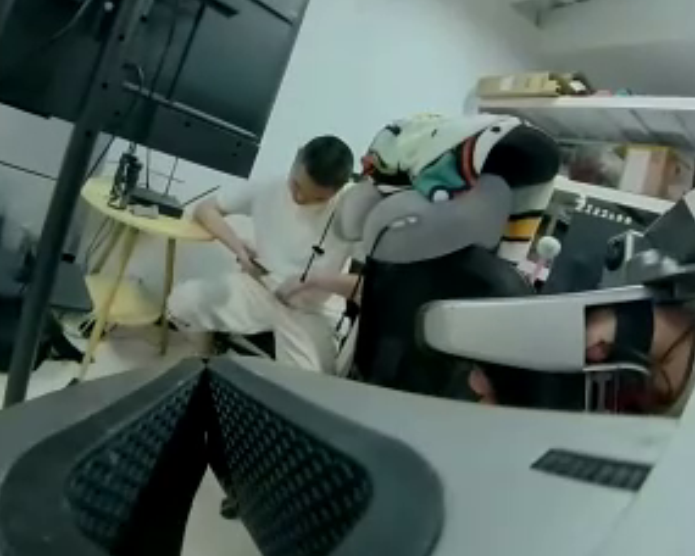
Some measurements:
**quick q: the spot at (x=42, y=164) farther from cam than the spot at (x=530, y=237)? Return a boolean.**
true

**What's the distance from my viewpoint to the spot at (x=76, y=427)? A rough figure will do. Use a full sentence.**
Looking through the camera, the spot at (x=76, y=427) is about 7 cm away.

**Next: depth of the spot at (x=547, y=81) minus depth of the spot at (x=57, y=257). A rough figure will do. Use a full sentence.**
Along the optical axis, the spot at (x=547, y=81) is offset behind the spot at (x=57, y=257) by 147 cm.

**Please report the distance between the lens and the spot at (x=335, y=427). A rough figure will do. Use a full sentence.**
By my estimate, the spot at (x=335, y=427) is 8 cm from the camera.

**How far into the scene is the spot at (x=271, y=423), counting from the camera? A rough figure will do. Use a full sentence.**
In this image, the depth of the spot at (x=271, y=423) is roughly 9 cm.

